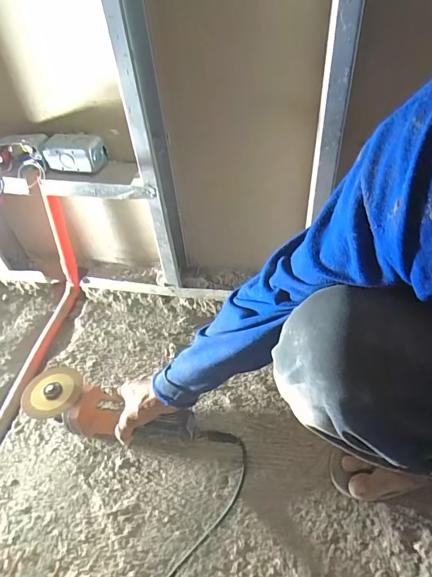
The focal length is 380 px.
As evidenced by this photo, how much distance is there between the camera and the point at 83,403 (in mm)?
616

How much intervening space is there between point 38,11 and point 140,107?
0.553ft

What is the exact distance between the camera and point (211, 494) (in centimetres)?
57.8

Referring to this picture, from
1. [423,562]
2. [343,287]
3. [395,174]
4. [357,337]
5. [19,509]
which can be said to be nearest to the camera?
[395,174]

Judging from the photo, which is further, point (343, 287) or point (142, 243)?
point (142, 243)

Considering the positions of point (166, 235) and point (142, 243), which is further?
point (142, 243)

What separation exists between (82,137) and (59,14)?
0.185 metres

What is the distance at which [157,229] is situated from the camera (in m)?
0.695

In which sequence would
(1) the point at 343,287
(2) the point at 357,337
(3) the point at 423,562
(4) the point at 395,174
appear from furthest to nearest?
(3) the point at 423,562, (1) the point at 343,287, (2) the point at 357,337, (4) the point at 395,174

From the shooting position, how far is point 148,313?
33.15 inches

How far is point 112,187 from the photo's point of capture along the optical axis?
2.122 feet

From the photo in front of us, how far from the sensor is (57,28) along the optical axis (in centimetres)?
52.9

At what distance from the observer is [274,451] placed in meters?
0.614

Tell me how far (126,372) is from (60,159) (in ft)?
1.325

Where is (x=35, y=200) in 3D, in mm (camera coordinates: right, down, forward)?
(-399, -195, 846)

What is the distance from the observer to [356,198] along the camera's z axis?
259 mm

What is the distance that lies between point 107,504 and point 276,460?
10.39 inches

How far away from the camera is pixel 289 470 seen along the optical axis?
595 mm

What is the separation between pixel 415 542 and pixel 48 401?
565mm

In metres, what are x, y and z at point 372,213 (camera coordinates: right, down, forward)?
(0.103, -0.049, 0.249)

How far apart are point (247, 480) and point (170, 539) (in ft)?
0.442

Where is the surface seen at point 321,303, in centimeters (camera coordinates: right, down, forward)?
(8.4, 1.2, 30.5)
